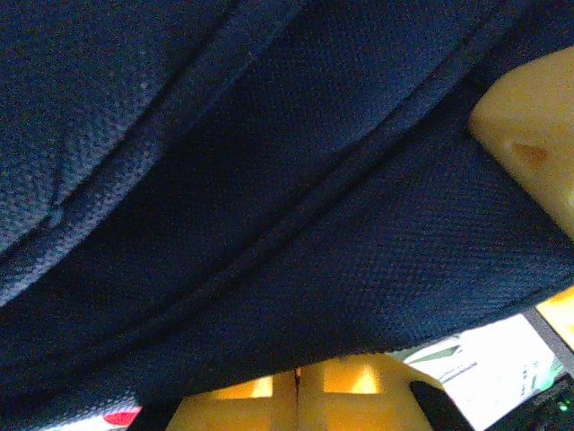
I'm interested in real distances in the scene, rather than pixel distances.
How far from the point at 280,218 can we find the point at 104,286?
0.111ft

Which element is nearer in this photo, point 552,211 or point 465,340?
point 552,211

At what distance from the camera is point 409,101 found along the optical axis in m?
0.062

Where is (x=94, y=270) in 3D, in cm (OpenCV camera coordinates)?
(-3.5, 1.0, 6.2)

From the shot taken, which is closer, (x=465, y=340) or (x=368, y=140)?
(x=368, y=140)

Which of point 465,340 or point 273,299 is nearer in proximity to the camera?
point 273,299

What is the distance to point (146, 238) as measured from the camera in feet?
0.206

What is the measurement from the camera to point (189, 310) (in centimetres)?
6.1

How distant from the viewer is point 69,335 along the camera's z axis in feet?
0.201

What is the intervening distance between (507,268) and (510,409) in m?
0.357

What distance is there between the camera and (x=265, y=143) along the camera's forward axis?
6.2 cm

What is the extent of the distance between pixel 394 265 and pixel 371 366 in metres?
0.025

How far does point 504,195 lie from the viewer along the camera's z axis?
0.057 meters

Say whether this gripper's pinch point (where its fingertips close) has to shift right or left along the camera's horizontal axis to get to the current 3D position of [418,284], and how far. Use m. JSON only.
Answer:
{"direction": "right", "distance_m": 0.019}

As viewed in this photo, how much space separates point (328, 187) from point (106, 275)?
0.141ft

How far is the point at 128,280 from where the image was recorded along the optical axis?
0.205ft

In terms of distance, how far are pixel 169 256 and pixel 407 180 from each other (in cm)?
4.4

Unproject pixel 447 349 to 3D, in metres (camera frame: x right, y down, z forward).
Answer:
(0.117, 0.099, 0.256)

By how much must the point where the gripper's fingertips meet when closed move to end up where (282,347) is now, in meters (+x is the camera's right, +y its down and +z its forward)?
(-0.003, -0.012, -0.035)

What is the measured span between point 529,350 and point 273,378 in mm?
320

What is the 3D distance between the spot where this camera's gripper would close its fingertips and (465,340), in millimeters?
220

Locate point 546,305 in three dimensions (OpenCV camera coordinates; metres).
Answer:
(0.047, 0.016, 0.063)

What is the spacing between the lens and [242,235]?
0.062 meters

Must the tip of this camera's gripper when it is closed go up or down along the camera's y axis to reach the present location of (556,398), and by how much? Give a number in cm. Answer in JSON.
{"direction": "down", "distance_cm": 14.5}

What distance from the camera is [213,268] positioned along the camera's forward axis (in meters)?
0.062
